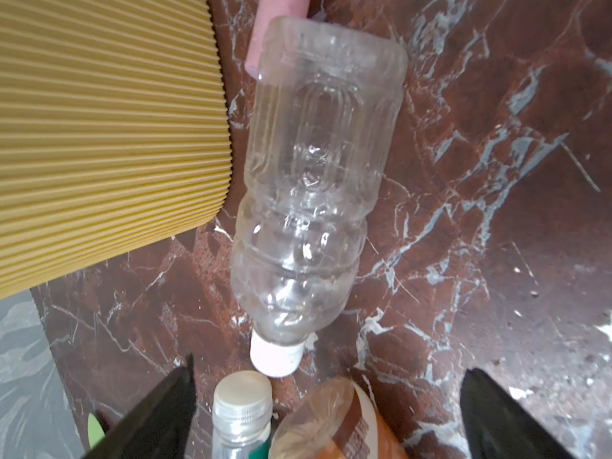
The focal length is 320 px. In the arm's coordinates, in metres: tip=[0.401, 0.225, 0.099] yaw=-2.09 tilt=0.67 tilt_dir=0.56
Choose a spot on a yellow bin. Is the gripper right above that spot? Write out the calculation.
Yellow bin: at (54, 140)
Spot straight below the gripper: (417, 278)
Gap right in the picture: about -0.122 m
Gap up in the picture: about 0.066 m
Picture right, in the arm's axes = (cos(yaw), sin(yaw)) = (cos(-2.09), sin(-2.09)) = (-0.496, -0.868)
Picture up, in the arm's axes = (-sin(yaw), cos(yaw)) = (0.868, -0.496)
Move = gap right * picture right + gap up * picture up = -0.122 * (-0.496, -0.868) + 0.066 * (0.868, -0.496) = (0.118, 0.073) m
New position = tip + move = (0.401, 0.225) + (0.118, 0.073) = (0.519, 0.298) m
Length of the move = sqrt(0.118^2 + 0.073^2) = 0.139 m
Lined up (within 0.02 m)? 0.139 >= 0.02, so no
